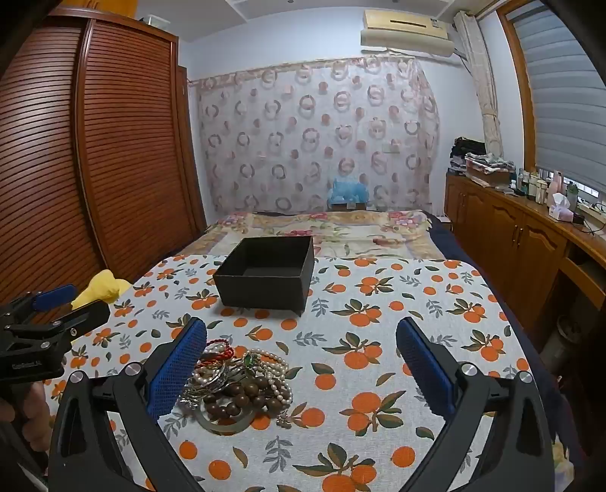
If you measured from the camera, would the surface at [400, 78] or the surface at [433, 273] be closer?
1) the surface at [400, 78]
2) the surface at [433, 273]

2

whats closer to the camera the surface at [422, 274] or the surface at [276, 164]
1) the surface at [276, 164]
2) the surface at [422, 274]

2

How far off is the surface at [375, 303] from the surface at [276, 164]?
1) 43.2 in
2) 80.4 in

2

Who's closer to the camera, the surface at [375, 303] or the surface at [332, 58]?
1) the surface at [332, 58]
2) the surface at [375, 303]

2

